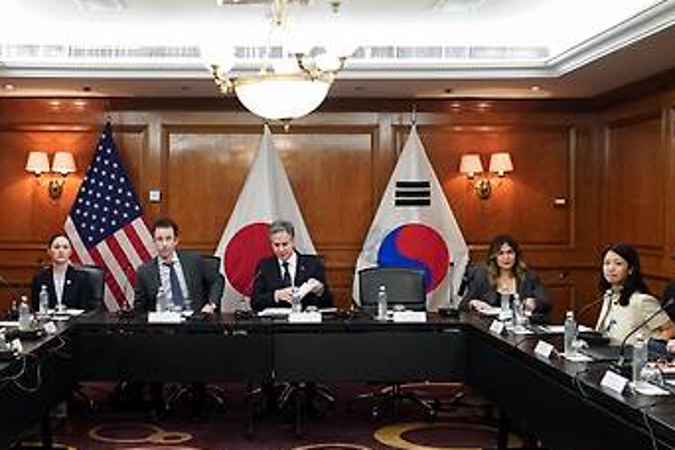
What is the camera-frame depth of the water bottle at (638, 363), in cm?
359.8
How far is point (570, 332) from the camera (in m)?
4.54
